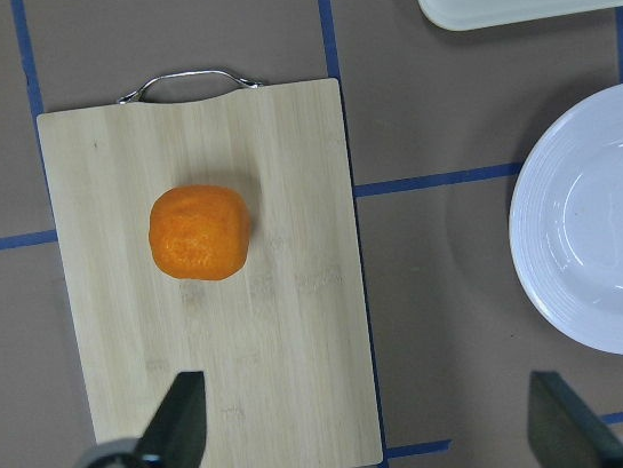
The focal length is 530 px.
Along the approach vector, what's the offset from the TCP to the bamboo cutting board located at (274,333)?
approximately 27.9 cm

How far does the orange located at (198,222) sit from the gripper fingertips?
approximately 23.3 cm

Starting from the current fingertip position, how should the arm move in the gripper frame to reach the round white plate located at (597,215)?
right by 22.0 cm, up by 0.7 cm, forward by 29.5 cm

Follow the gripper's pointing line: does it get within 5 cm of the bamboo cutting board located at (274,333)?
no

